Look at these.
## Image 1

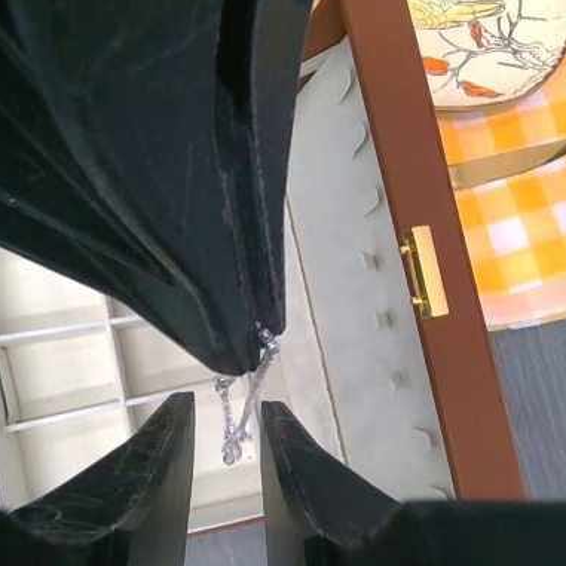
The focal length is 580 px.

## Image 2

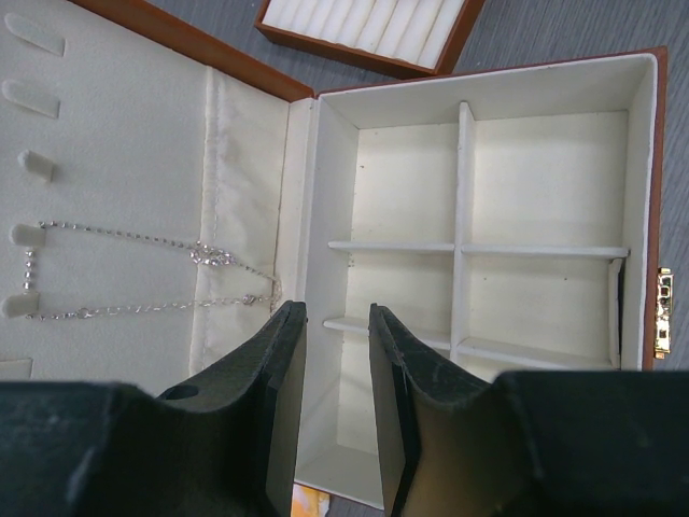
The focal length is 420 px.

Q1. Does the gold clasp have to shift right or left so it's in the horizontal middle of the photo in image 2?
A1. left

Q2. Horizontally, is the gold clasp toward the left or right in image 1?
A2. right

